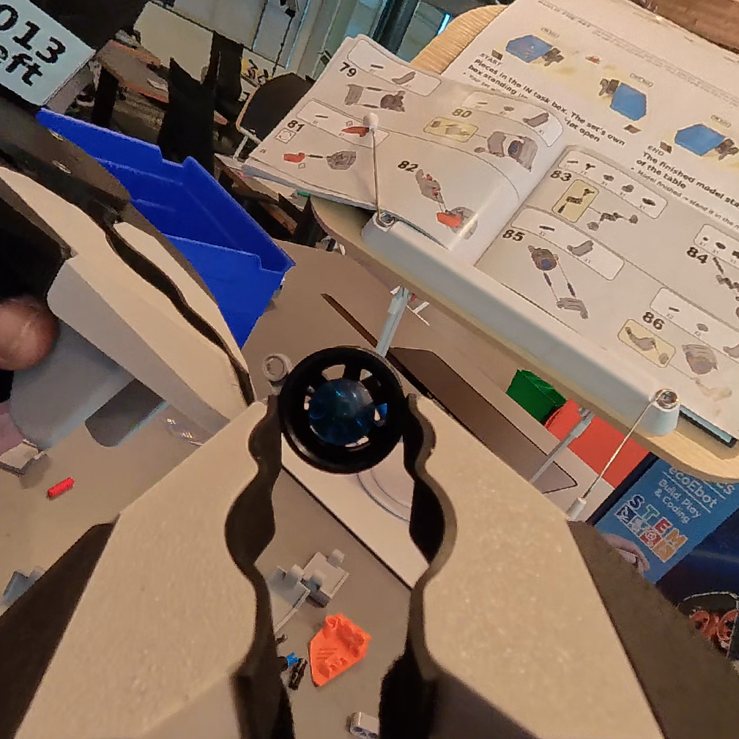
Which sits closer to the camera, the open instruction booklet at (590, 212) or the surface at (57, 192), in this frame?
surface at (57, 192)
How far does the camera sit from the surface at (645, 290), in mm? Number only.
366
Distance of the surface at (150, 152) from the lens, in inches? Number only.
22.6
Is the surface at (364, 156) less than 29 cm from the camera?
no
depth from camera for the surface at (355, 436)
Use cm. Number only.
13.9
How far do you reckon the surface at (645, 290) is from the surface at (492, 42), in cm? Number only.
22.2
